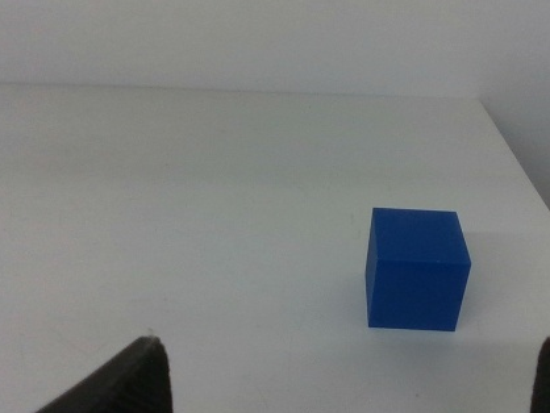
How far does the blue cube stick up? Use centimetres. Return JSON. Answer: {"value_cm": 5.1}
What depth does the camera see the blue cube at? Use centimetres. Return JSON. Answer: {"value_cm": 30.4}
